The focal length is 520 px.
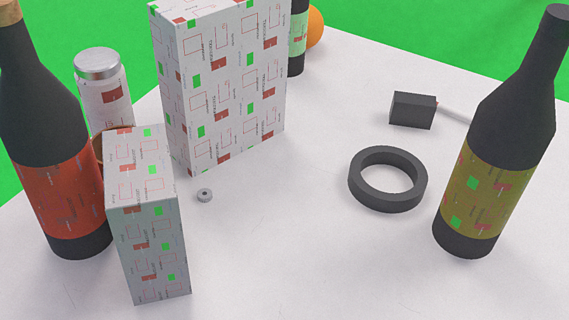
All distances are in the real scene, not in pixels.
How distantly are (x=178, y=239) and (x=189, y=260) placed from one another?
11.0cm

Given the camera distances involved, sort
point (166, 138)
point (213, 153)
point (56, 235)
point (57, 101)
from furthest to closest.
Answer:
point (213, 153) → point (56, 235) → point (166, 138) → point (57, 101)

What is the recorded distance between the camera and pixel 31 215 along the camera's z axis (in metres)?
0.633

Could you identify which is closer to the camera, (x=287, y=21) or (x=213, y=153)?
(x=287, y=21)

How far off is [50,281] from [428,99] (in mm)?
556

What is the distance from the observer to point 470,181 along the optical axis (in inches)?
21.41

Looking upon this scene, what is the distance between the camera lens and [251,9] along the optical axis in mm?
587

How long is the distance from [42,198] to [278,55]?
325 mm

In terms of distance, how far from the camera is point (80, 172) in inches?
20.23

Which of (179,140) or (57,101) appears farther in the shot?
(179,140)

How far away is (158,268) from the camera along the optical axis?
0.517m

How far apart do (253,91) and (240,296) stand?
0.259 m

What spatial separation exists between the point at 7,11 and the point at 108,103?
0.249 m

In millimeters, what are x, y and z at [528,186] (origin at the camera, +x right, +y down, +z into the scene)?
(332, 37, 705)

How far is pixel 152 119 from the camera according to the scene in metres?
0.771

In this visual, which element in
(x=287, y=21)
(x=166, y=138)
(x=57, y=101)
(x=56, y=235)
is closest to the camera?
(x=57, y=101)

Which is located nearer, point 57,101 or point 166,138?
point 57,101

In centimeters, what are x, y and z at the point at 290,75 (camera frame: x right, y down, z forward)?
(1.0, -14.0, 86.1)

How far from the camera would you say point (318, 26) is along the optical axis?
2.892ft

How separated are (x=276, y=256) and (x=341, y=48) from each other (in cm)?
46.9

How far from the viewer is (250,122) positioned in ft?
2.307

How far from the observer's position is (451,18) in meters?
2.354

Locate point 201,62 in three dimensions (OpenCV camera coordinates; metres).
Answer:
(-0.093, -0.110, 0.583)
